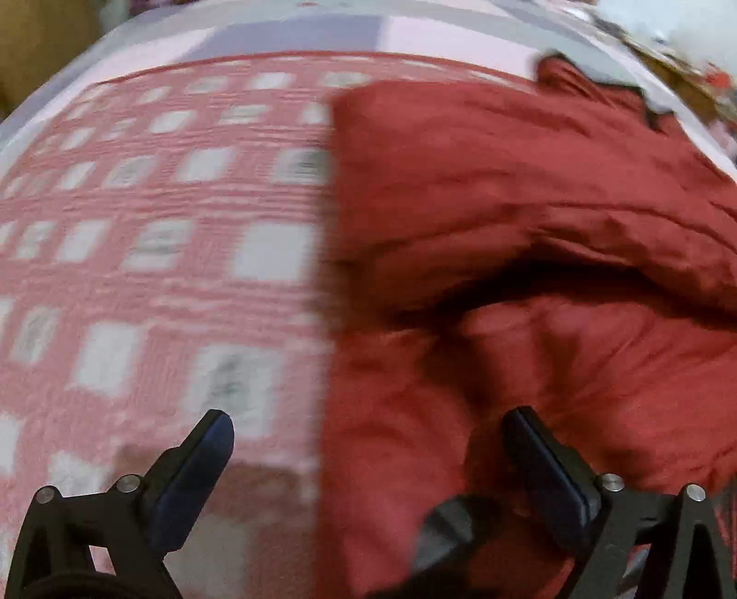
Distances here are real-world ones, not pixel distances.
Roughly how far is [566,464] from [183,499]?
10.6 cm

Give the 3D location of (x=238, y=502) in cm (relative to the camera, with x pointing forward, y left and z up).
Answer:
(9.0, 4.7, -7.6)

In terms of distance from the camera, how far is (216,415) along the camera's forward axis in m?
0.089

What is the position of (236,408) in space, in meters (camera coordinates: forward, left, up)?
(0.107, 0.050, -0.042)

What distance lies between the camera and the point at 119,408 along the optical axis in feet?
0.325

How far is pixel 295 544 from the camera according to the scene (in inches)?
3.30

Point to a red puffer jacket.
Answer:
(529,194)

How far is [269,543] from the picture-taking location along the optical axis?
3.27 inches

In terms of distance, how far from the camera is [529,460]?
0.075 metres

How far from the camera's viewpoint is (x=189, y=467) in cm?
6.7

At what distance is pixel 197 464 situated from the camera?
0.234 ft

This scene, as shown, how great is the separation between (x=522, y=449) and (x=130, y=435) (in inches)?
6.17

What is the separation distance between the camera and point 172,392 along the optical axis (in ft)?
0.349
